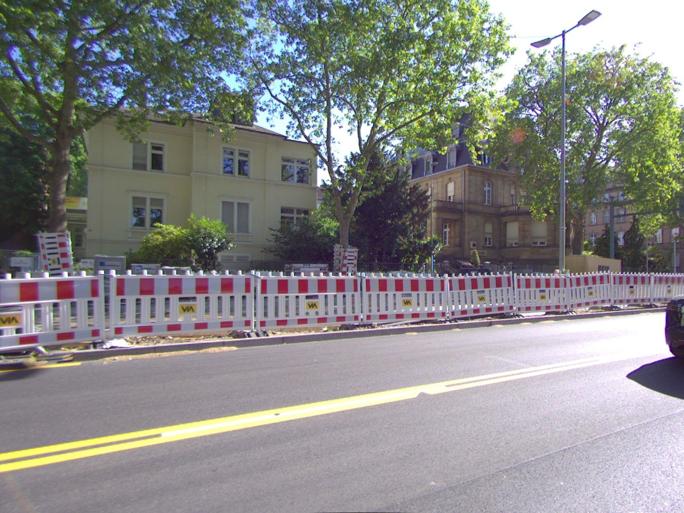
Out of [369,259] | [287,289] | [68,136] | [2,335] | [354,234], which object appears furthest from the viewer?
[369,259]

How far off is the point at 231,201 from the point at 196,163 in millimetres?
3071

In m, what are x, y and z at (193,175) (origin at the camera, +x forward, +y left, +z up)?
(27.34, 9.39, 4.97)

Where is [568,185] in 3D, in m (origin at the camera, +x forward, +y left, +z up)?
(29.82, -16.52, 4.94)

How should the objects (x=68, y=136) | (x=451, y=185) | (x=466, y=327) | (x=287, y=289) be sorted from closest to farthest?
(x=287, y=289) → (x=466, y=327) → (x=68, y=136) → (x=451, y=185)

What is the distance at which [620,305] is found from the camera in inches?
511

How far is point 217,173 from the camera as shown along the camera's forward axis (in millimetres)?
28012

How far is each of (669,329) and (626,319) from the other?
5.90m

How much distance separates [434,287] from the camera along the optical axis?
9.41 metres

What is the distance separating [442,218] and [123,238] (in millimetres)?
28878

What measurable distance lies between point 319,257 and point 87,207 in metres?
14.1

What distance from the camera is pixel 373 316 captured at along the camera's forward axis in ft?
28.7

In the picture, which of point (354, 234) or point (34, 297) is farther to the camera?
point (354, 234)

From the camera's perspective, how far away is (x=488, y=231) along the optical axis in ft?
138

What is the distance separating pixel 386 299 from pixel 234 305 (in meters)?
7.70

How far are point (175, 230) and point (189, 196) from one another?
5.18 m

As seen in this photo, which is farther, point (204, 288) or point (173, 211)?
point (173, 211)

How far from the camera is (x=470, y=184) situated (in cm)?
4088

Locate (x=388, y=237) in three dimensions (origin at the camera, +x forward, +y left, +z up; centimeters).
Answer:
(3027, -340, 133)

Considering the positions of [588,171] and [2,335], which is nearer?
[2,335]

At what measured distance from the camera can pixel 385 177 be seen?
27752 mm

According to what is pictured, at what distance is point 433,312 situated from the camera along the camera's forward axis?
938 centimetres

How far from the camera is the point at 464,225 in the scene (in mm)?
40503
